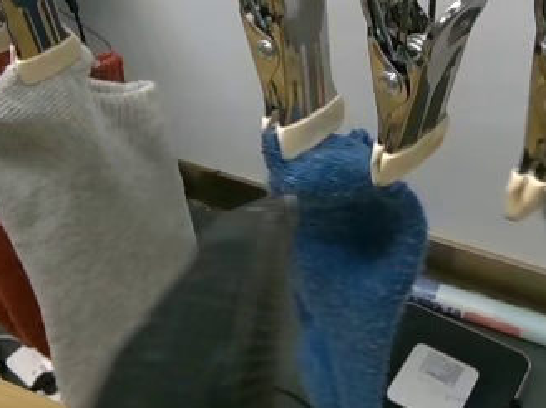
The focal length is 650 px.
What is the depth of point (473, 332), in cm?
101.8
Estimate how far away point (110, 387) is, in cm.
6.3
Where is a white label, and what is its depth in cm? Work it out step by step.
Pixel: (440, 385)
Opposite edges: (400, 369), (465, 401)
Size in the image = sqrt((465 - 400)^2 + (401 - 369)^2) = 72 px
True size ≈ 10.6 cm
Depth = focal length * true size / size in the image = 650 * 10.6 / 72 = 95.7 cm
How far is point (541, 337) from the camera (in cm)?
102.0
